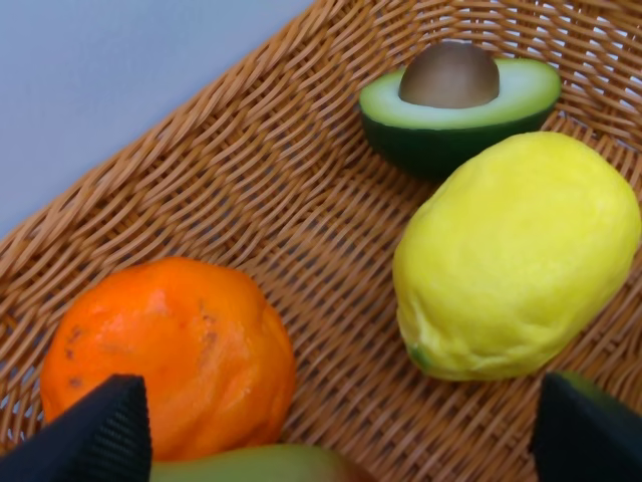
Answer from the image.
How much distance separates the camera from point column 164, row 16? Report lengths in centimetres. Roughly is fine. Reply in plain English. From where the picture was taken, point column 164, row 16 is about 26 centimetres away.
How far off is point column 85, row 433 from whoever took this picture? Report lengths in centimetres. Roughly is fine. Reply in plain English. The z-distance from the camera to point column 85, row 433 is 9 centimetres.
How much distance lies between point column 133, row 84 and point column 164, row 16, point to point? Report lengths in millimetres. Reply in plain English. The segment joining point column 133, row 84 and point column 164, row 16 has a length of 32 millimetres.
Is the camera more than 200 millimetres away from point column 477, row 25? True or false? true
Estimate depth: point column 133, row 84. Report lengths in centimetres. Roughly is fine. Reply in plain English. Along the camera's viewing axis, point column 133, row 84 is 27 centimetres out.
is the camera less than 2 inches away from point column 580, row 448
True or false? false
